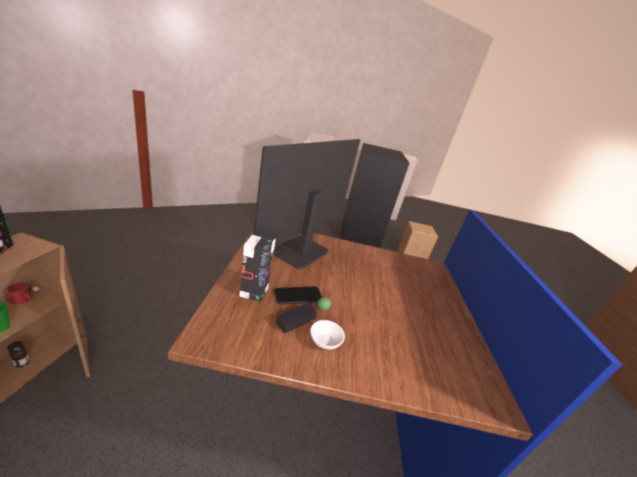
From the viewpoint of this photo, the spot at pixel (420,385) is 787 millimetres away.
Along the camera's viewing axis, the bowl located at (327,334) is 875 millimetres out.
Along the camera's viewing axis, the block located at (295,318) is 870 millimetres out.
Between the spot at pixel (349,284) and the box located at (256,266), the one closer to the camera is the box located at (256,266).
